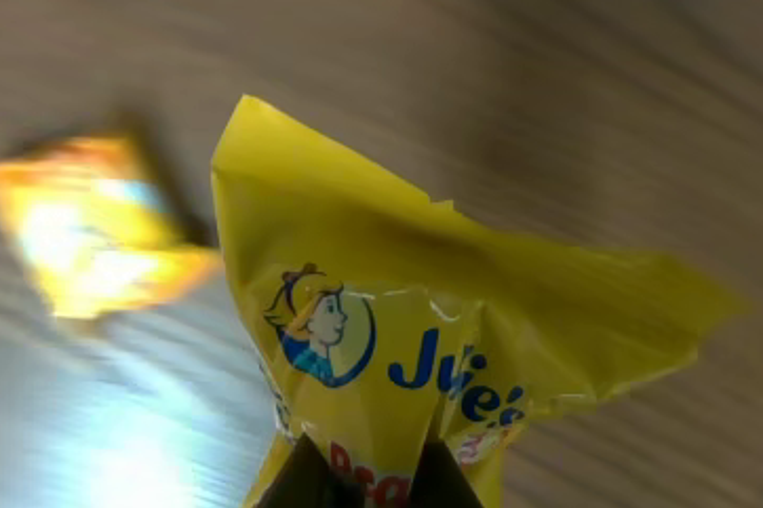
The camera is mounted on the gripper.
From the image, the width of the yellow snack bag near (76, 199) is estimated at 5.9 cm.
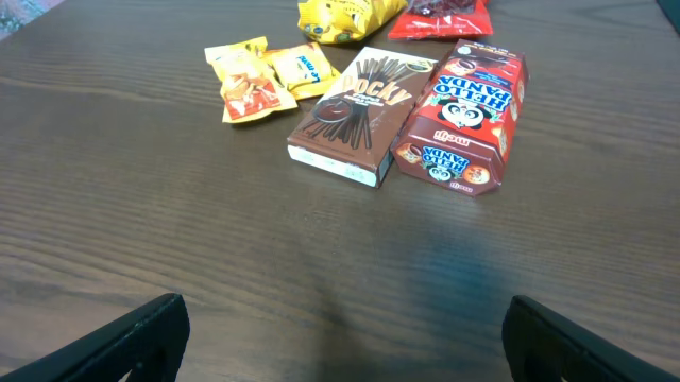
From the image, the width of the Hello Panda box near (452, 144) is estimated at 7.6 cm.
